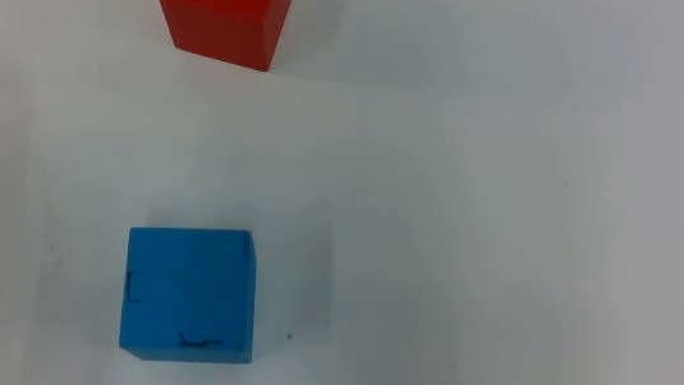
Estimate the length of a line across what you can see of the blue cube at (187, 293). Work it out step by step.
True span ≈ 5.6 cm
Opposite edges: (185, 361), (190, 230)
Span in pixels = sqrt((190 - 185)^2 + (361 - 230)^2) = 131 px
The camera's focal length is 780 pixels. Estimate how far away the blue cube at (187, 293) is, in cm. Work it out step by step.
Distance from the camera = focal length * true span / span in pixels = 780 * 5.6 / 131 = 33.3 cm
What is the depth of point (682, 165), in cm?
36.7
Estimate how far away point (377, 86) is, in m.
0.383
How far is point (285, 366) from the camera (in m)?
0.346
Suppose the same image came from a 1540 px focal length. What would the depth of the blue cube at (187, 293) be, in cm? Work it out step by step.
Distance from the camera = focal length * true span / span in pixels = 1540 * 5.6 / 131 = 65.8 cm
